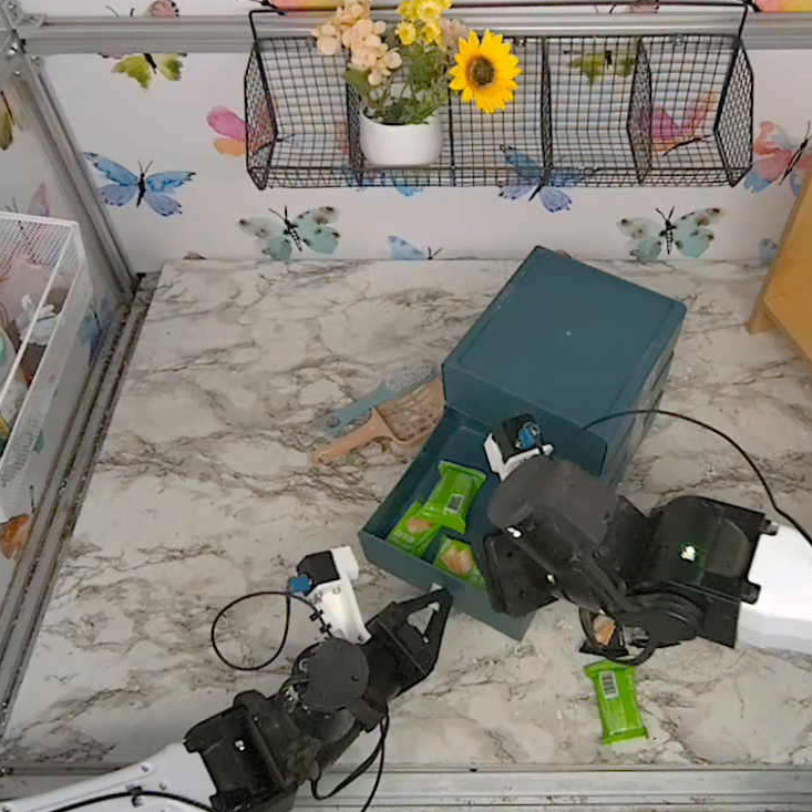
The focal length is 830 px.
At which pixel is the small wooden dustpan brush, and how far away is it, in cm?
(407, 411), 107.9 cm
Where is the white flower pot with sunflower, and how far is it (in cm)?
(403, 74), 88.1 cm
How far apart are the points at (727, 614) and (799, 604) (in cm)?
4.0
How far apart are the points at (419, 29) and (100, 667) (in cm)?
73.7
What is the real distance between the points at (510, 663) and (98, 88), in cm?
83.5
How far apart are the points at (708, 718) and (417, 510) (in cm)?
36.1
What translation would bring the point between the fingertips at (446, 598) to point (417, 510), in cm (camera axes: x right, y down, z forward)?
-3.4, -7.4, 6.7
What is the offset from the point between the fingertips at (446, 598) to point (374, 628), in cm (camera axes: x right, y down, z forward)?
-5.8, -0.1, -9.3
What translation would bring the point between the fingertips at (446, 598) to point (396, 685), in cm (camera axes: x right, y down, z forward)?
-4.0, 4.7, -9.5
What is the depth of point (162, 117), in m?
1.06
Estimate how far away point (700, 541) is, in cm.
51.2
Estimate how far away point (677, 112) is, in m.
1.01
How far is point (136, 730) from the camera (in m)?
0.84
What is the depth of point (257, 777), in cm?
62.4
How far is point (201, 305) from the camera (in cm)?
119.5
